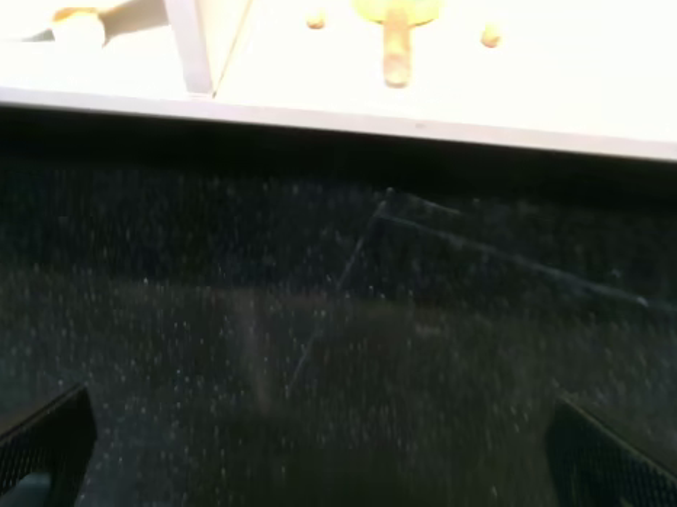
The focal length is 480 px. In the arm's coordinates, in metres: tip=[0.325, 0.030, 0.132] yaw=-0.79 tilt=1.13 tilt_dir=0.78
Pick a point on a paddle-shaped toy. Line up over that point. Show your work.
Paddle-shaped toy: pixel (397, 37)
Spot straight below the gripper: (320, 496)
Gap right in the image ~ 0.031 m
Gap up in the image ~ 0.173 m
Image right, in the arm's axes = (cos(yaw), sin(yaw)) = (cos(-0.79), sin(-0.79)) = (0.704, -0.710)
Image up, in the arm's axes = (-sin(yaw), cos(yaw)) = (0.710, 0.704)
Move = gap right * image right + gap up * image up = 0.031 * (0.704, -0.710) + 0.173 * (0.710, 0.704) = (0.145, 0.100) m
New position = tip + move = (0.325, 0.030) + (0.145, 0.100) = (0.470, 0.130) m
Distance to move = sqrt(0.145**2 + 0.100**2) = 0.176 m
Lined up already (within 0.02 m)? 0.176 >= 0.02, so no
